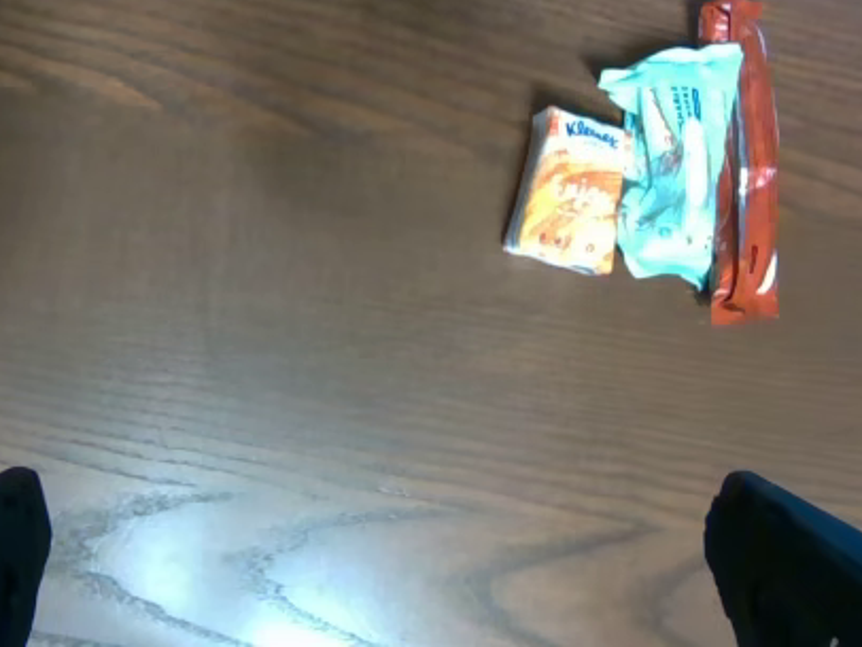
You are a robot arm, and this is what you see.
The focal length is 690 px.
left or right from the jaws to the green packet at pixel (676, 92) = right
remaining stroke from fingertips to the green packet = 26.8 centimeters
